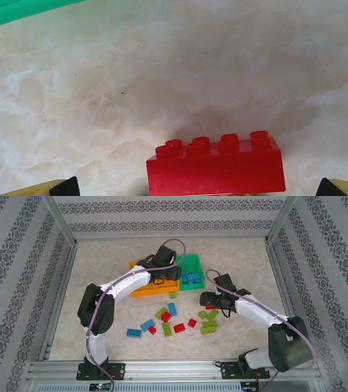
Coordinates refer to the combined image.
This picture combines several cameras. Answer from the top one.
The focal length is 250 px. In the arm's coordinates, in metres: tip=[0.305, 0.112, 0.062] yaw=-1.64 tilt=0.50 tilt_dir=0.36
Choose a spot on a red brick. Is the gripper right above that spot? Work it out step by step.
Red brick: pixel (217, 166)
Spot straight below the gripper: (207, 174)
Offset right in the picture: about 0.005 m
Offset up in the picture: about 0.003 m
Picture right, in the arm's axes = (cos(yaw), sin(yaw)) = (cos(-1.64), sin(-1.64)) = (-0.069, -0.998)
Picture up, in the arm's axes = (-sin(yaw), cos(yaw)) = (0.998, -0.069)
Move = offset right * picture right + offset up * picture up = 0.005 * (-0.069, -0.998) + 0.003 * (0.998, -0.069) = (0.003, -0.005) m
Goal = tip + move = (0.305, 0.112) + (0.003, -0.005) = (0.308, 0.107) m
Length of the move = sqrt(0.003^2 + (-0.005)^2) = 0.006 m
Lined up (within 0.02 m)? 0.006 < 0.02, so yes
